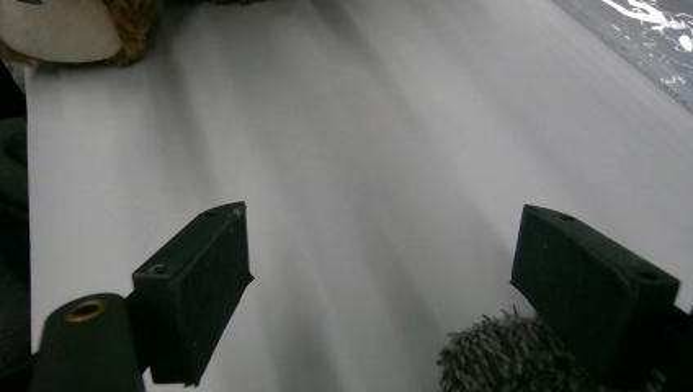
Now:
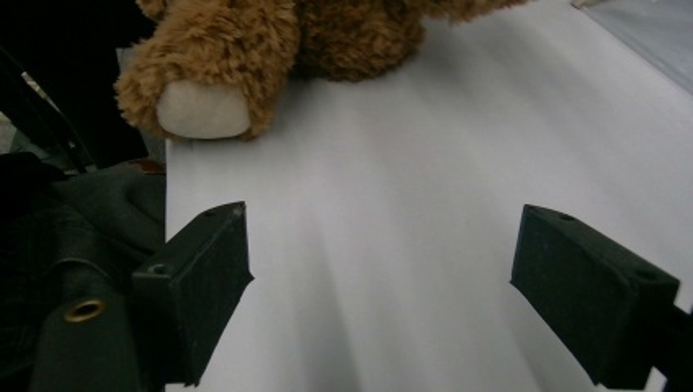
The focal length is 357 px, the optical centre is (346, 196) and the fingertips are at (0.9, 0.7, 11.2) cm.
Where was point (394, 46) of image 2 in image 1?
out of view
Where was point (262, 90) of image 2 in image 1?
[127, 0]
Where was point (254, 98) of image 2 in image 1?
[116, 6]
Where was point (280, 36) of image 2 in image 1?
out of view
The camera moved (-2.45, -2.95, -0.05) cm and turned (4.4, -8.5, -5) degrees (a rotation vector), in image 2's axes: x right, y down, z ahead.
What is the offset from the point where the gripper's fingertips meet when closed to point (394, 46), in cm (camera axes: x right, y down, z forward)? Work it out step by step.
Match in image 1: out of view, so can't triangulate
Estimated depth ≈ 21.7 cm
Right of the camera = (x - centre x) · depth / focal length = (394 - 346) · 21.7 / 357 = 2.9 cm
Down from the camera = (y - centre y) · depth / focal length = (46 - 196) · 21.7 / 357 = -9.1 cm
Offset = (right, down, depth) - fingertips = (2.9, -9.1, 21.7) - (0.9, 0.7, 11.2) = (2.0, -9.8, 10.5) cm
Would closing now pinch that exact spot? no
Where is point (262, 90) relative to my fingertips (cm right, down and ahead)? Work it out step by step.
Match in image 1: (127, 0)
Lens distortion: small
With the camera's turn undone = (127, 0) rotated by (-4.4, 8.5, 5) degrees = (215, 32)
Shift in y = 32 - 90 = -58 px
Pixels from centre = 32 - 196 = -164 px
Depth = (focal length · move down - pixels from centre · move ahead) / shift = (357 · (-2.95) - (-164) · (-0.05)) / (-58) = (-1053.15 - 8.2) / (-58) = -1061.35 / (-58) = 18.3 cm
Right of the camera = (x - centre x) · depth / focal length = (262 - 346) · 18.3 / 357 = -4.3 cm
Down from the camera = (y - centre y) · depth / focal length = (90 - 196) · 18.3 / 357 = -5.4 cm
Offset = (right, down, depth) - fingertips = (-4.3, -5.4, 18.3) - (0.9, 0.7, 11.2) = (-5.2, -6.1, 7.1) cm
Would closing now pinch that exact spot? no
